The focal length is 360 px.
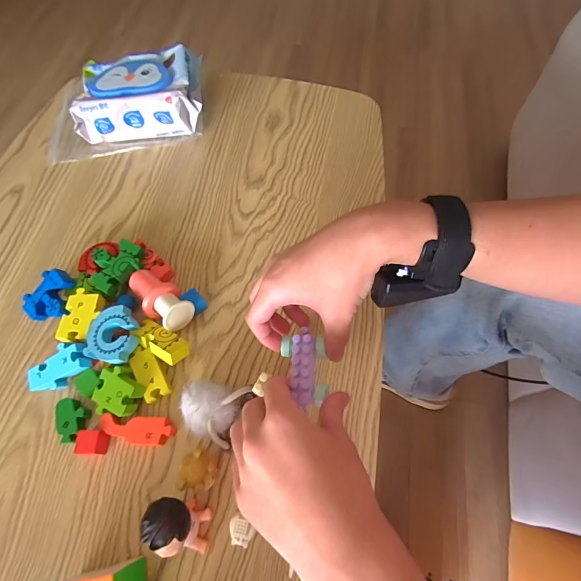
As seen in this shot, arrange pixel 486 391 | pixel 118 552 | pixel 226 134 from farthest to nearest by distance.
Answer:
pixel 486 391, pixel 226 134, pixel 118 552

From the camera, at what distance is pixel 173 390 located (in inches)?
14.42

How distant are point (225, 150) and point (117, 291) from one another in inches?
9.74

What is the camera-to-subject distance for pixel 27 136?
55.0 centimetres

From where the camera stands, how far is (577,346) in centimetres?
31.6

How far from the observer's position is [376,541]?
0.19 m

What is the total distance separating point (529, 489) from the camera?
1.859 feet

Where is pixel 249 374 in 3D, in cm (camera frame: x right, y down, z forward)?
(-4.2, 8.6, 37.0)

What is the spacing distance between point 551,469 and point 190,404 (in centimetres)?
52.7

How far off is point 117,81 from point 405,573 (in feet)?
1.95

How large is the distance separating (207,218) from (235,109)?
0.20m

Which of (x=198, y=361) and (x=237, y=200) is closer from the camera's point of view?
(x=198, y=361)

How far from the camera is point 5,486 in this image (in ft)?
1.09

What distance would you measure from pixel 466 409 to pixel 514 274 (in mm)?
601

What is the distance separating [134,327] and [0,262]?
0.23 metres

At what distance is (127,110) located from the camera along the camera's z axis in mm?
475

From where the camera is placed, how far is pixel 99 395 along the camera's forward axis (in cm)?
35.0

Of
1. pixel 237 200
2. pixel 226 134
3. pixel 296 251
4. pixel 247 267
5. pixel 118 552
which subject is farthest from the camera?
pixel 226 134

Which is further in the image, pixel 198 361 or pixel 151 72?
pixel 151 72

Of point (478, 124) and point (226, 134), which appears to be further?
point (478, 124)

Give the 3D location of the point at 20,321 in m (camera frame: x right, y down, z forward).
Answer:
(-0.304, 0.035, 0.407)

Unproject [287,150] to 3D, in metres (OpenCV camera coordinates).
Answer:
(-0.005, -0.195, 0.504)

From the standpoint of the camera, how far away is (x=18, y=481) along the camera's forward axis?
33.5cm
